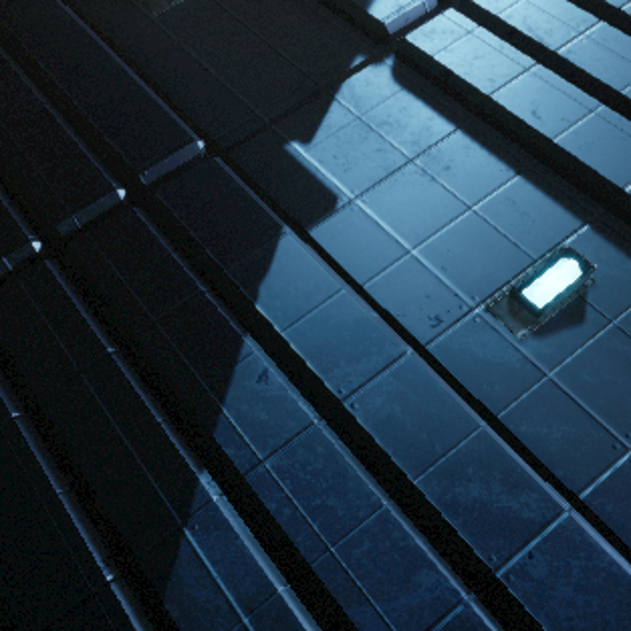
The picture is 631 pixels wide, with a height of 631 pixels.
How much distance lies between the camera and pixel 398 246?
6022mm

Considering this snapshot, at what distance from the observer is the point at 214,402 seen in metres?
5.01

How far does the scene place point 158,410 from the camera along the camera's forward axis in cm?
501

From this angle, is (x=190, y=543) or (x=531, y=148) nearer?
(x=190, y=543)

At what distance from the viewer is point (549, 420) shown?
5337 mm

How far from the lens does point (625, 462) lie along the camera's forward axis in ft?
17.1

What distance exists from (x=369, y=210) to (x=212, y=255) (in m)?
1.57

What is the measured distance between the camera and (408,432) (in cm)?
500

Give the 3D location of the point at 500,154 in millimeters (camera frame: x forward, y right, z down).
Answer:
(6569, 1713, -1555)

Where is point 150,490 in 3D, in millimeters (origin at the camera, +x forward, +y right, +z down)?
(4667, -1242, 1300)

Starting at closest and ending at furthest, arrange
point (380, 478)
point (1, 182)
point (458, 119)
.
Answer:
point (380, 478)
point (1, 182)
point (458, 119)

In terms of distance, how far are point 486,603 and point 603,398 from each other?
1.84 meters

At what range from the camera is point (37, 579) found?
433 cm

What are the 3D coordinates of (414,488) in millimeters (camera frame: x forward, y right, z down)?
(4830, 659, 1234)

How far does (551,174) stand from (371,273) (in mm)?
2010

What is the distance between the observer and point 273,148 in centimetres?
652

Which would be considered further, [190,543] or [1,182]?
[1,182]

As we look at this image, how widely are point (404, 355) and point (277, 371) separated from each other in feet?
3.29

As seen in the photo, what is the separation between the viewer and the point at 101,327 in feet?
17.5

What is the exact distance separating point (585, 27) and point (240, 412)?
17.7ft

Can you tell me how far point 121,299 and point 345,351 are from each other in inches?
76.7

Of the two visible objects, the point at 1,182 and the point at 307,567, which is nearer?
the point at 307,567

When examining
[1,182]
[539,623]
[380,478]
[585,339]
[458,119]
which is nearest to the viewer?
[539,623]
